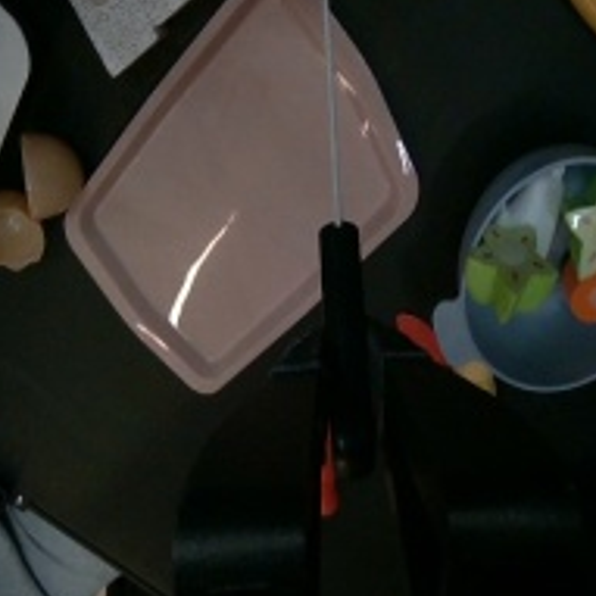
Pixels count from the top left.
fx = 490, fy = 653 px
Query: How much distance separates the camera from the round grey-blue bowl? A rough figure will do.
Result: 11 in
Query: Give me the range from the camera to the pink tray at (251, 176). A rough figure will do.
Result: 13 in
